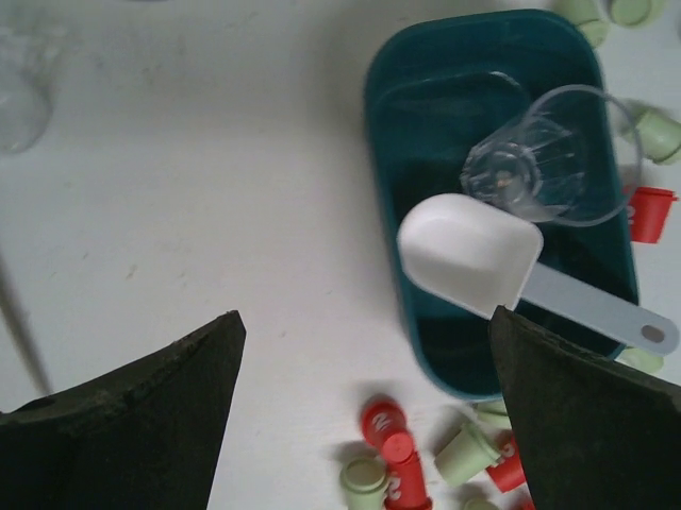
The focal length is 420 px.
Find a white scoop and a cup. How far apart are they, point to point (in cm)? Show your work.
White scoop: at (471, 254), depth ~ 29.5 cm
Cup: at (471, 452), depth ~ 30.5 cm
Offset across the image ~ 14.6 cm
Depth offset = 30.5 - 29.5 = 1.0 cm
Straight-line distance = sqrt(offset across the image**2 + depth offset**2) = sqrt(14.6**2 + 1.0**2) = 14.6 cm
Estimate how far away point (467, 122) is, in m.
0.323
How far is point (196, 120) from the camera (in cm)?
29.9
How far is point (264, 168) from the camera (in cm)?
30.7
